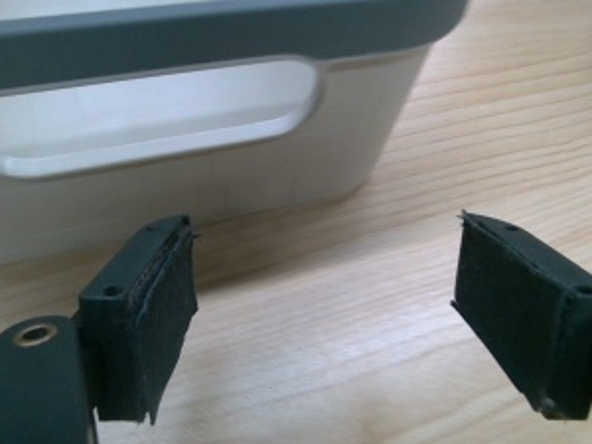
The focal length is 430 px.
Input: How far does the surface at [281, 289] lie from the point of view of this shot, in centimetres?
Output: 15.3
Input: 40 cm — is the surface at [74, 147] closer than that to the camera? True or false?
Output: true
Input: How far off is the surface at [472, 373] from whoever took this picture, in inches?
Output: 5.6
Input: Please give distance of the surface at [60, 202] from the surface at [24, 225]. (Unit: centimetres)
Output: 1.7
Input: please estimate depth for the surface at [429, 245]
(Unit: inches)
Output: 6.7
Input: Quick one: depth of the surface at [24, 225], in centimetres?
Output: 13.1
